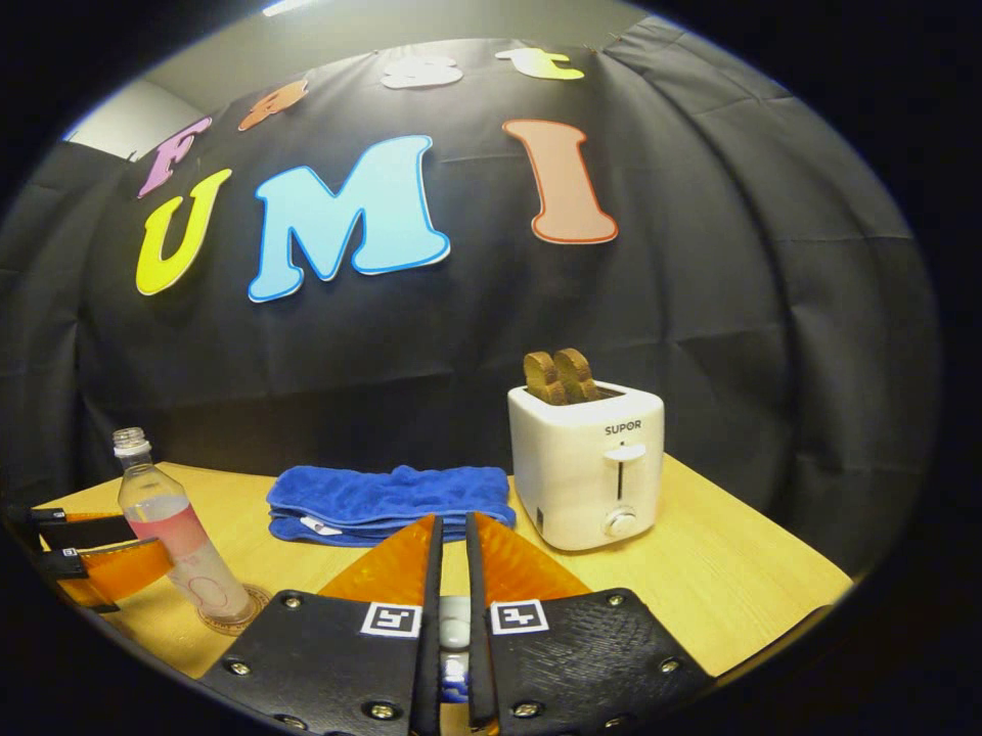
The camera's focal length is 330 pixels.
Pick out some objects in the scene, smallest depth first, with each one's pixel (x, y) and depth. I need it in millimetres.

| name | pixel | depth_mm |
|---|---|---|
| white toaster | [587, 474] | 249 |
| blue towel | [367, 508] | 360 |
| colorful letter cutout | [385, 186] | 446 |
| colorful letter cutout | [570, 212] | 452 |

